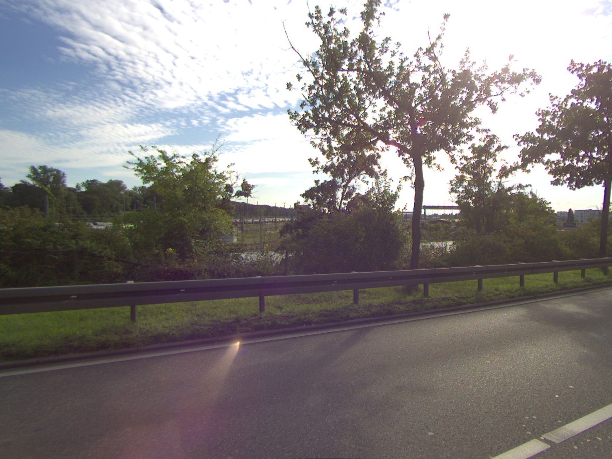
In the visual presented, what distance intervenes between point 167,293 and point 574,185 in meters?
15.7

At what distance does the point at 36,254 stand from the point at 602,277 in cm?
1609

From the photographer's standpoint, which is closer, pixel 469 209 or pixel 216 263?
pixel 216 263

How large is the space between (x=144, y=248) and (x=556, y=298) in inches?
426

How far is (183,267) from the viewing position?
9671 mm

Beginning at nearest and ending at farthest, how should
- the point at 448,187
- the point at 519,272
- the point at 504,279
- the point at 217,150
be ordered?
1. the point at 519,272
2. the point at 504,279
3. the point at 217,150
4. the point at 448,187

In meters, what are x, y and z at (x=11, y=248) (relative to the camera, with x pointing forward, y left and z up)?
(8.15, 6.04, -0.37)

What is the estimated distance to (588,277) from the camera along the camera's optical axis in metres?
11.7

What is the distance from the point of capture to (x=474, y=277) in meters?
9.45

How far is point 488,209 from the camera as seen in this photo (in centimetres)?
1978

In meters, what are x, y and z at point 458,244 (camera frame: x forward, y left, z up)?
(14.79, -6.16, -0.60)

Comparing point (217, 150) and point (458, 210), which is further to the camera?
point (458, 210)

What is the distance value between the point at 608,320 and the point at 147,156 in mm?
11384

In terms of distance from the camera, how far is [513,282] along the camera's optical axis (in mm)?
10400

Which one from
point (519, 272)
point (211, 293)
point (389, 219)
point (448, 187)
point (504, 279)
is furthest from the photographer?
point (448, 187)

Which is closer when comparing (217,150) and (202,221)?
(202,221)

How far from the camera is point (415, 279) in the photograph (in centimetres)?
779

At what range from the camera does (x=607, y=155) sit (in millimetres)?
14323

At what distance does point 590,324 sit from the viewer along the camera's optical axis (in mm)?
6333

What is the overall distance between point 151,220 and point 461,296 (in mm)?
8569

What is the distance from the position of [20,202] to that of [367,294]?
881 centimetres

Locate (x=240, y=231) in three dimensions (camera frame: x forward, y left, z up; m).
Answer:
(11.44, 1.97, -0.08)

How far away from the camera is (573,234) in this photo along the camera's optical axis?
22221mm
